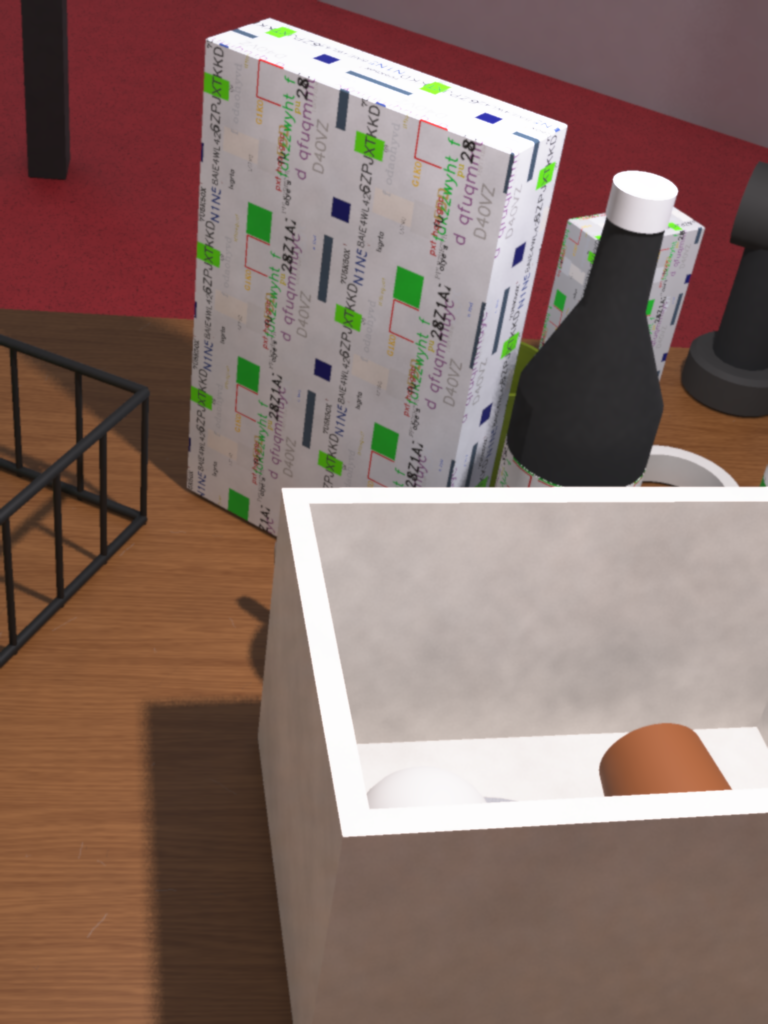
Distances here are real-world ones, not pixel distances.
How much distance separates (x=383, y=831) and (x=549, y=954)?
0.376 feet

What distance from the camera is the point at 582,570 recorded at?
26.26 inches

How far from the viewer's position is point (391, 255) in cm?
69.9

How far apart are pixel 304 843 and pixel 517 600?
0.597 feet

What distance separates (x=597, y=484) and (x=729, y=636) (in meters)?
0.119

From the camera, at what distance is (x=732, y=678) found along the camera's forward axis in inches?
29.10

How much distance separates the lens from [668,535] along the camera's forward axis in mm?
662

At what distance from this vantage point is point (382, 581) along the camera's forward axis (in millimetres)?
649

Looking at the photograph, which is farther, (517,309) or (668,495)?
(517,309)

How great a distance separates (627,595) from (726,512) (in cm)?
6.7

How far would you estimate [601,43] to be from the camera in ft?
12.070

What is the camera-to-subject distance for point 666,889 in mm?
519

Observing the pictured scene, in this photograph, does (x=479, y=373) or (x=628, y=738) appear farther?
(x=479, y=373)

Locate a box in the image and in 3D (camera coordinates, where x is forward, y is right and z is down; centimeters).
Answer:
(355, 271), at (71.7, -1.5, -13.0)

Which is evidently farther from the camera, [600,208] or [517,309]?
[600,208]

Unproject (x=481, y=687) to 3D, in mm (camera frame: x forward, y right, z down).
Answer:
(709, 52, 94)

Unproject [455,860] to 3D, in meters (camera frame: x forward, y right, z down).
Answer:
(0.484, 0.026, 0.127)

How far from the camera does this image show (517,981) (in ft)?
1.780
